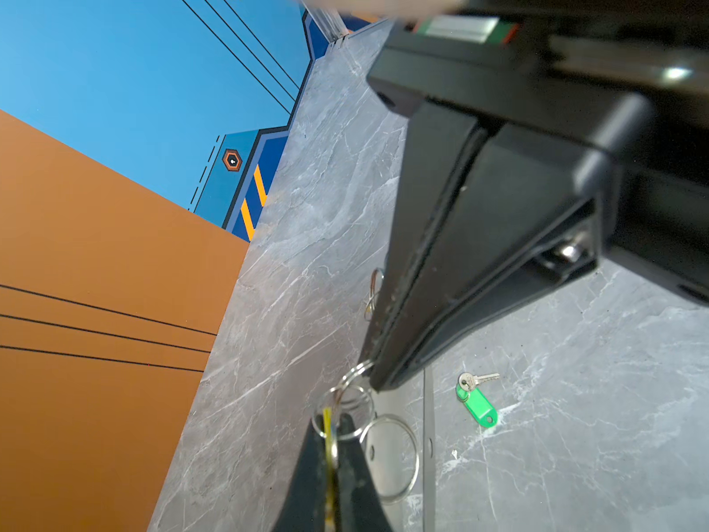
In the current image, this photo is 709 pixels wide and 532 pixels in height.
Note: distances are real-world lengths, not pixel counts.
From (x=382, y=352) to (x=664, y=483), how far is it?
1.041ft

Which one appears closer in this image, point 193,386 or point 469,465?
point 469,465

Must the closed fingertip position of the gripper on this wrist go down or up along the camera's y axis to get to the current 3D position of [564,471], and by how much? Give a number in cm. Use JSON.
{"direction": "down", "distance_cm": 12.4}

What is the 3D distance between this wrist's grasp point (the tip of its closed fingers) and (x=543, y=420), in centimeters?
30.0

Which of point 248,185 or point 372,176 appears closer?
point 372,176

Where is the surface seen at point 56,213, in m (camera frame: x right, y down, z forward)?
(-0.437, -0.073, 0.401)

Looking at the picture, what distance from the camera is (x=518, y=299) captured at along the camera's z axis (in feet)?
0.334

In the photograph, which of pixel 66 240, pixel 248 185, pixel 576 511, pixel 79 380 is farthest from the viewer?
pixel 248 185

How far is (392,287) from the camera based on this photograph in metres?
0.088

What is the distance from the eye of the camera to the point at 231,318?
0.618 meters

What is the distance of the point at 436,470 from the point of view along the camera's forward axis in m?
0.339

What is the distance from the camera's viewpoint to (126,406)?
50.2 cm

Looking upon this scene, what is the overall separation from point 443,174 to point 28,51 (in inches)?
23.76

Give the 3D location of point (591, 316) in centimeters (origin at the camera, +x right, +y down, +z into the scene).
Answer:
(23.2, 4.6, 31.5)

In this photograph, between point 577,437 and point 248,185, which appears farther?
point 248,185

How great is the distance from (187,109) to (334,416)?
635 millimetres

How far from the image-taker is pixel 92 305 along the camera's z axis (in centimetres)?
44.7

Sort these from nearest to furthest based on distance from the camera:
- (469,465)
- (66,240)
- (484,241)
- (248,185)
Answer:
(484,241)
(469,465)
(66,240)
(248,185)

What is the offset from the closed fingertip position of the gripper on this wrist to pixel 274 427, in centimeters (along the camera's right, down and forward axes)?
(-12.0, 19.0, 37.5)

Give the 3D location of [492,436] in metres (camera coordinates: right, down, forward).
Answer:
(0.141, 0.164, 0.324)

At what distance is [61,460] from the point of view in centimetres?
43.5

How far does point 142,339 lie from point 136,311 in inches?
1.98

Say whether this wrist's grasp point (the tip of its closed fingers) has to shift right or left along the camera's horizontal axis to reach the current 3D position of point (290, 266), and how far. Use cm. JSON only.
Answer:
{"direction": "left", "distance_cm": 12.0}

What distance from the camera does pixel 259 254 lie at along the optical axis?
2.095 ft

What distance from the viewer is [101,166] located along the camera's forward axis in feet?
1.442

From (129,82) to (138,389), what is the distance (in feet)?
1.630

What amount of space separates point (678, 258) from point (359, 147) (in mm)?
548
